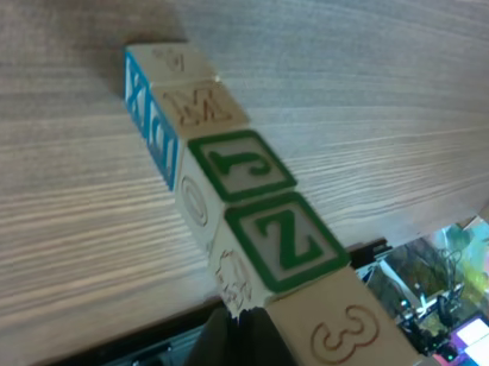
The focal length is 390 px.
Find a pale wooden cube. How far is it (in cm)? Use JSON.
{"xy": [277, 248], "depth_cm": 11.1}
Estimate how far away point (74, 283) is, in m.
0.27
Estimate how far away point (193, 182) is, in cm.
12.9
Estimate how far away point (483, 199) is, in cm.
73.9
